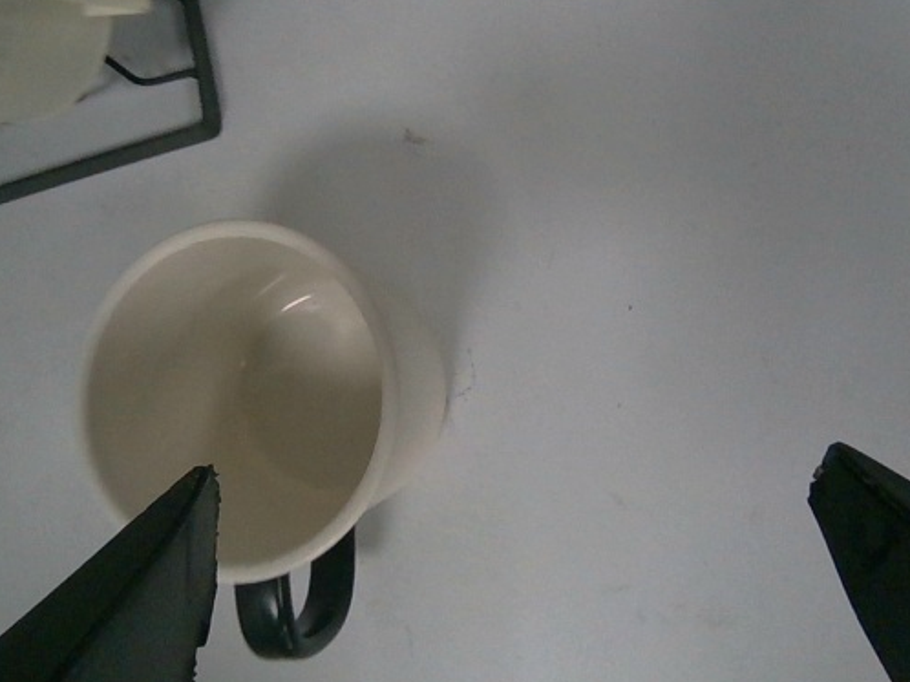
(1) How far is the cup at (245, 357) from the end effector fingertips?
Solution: 19.8 cm
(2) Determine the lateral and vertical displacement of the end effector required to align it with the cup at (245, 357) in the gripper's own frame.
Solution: 7.9 cm left, then 8.9 cm down
